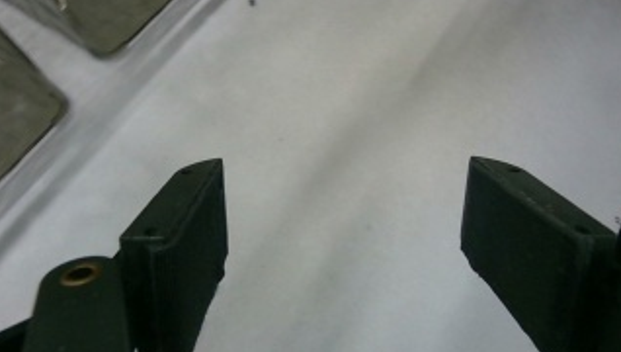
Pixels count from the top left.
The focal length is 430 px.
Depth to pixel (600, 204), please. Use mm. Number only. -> 184
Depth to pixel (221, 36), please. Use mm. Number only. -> 217
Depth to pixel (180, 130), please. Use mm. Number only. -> 197
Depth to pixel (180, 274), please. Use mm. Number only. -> 72
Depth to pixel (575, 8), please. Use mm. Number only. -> 225
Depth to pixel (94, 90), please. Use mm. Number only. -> 205
